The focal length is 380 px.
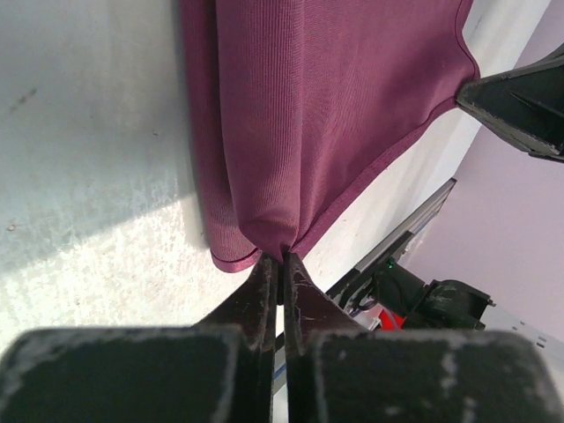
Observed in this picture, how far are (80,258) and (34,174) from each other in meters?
0.035

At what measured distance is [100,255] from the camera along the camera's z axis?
0.125m

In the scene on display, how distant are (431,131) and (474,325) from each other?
243 mm

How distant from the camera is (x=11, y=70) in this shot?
0.079 m

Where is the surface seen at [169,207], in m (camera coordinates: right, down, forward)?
(-0.041, -0.001, 0.139)

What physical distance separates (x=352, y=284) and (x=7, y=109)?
429 millimetres

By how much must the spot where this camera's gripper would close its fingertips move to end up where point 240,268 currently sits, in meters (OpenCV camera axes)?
(-0.021, 0.009, 0.035)

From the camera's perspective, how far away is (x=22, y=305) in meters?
0.112

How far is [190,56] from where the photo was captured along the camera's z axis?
0.109 m

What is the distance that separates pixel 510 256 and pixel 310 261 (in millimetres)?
601

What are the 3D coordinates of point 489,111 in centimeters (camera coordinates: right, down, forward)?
(14.5, -7.0, 26.2)

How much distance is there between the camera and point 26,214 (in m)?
0.098

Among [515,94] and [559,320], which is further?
[559,320]

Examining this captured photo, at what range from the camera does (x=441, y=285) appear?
505 mm

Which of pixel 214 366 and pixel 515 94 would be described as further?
pixel 515 94

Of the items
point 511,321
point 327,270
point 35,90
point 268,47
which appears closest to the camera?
point 35,90

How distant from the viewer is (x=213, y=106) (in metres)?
0.123

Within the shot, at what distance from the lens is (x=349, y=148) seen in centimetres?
21.0

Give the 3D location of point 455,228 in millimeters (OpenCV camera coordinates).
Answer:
(360, 36, 779)

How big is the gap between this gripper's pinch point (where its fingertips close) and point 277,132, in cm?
5.1

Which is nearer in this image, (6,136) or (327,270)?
(6,136)

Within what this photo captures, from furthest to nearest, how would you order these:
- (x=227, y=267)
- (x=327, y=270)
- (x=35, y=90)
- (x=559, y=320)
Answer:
(x=559, y=320), (x=327, y=270), (x=227, y=267), (x=35, y=90)

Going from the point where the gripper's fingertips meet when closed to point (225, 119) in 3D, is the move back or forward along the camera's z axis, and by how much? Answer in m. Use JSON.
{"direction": "back", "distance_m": 0.025}

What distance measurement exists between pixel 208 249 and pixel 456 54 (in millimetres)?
209

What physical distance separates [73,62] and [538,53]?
2.264 feet

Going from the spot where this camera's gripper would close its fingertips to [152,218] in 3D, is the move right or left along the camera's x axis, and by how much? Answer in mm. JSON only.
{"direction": "left", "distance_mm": 47}

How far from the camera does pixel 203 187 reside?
14.4 centimetres
